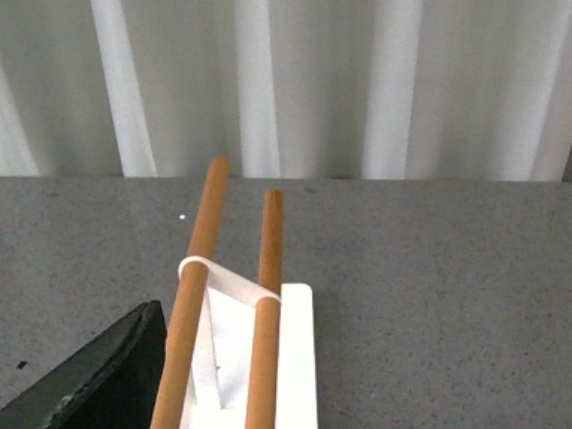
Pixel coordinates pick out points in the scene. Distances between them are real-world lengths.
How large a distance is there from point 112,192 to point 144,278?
0.559ft

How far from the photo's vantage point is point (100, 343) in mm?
89

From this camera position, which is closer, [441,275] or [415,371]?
[415,371]

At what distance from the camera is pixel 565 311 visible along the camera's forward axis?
0.499m

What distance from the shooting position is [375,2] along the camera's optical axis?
0.585 metres

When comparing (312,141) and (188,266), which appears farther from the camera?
(312,141)

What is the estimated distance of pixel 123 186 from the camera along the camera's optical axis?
27.63 inches

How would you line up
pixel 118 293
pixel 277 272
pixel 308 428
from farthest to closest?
1. pixel 118 293
2. pixel 308 428
3. pixel 277 272

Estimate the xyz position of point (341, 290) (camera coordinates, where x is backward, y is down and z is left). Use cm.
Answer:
(-53.3, 6.8, -5.0)

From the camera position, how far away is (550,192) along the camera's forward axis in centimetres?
66.9

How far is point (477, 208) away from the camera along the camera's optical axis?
0.645m

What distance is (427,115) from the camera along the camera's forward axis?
0.646m

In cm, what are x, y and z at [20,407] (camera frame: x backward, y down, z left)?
(-7.6, 2.3, 3.2)

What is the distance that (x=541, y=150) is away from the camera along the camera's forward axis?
0.655 meters

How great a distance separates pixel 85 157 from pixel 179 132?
5.29 inches

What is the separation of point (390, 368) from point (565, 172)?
1.308 feet

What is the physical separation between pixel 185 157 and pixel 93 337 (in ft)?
0.885
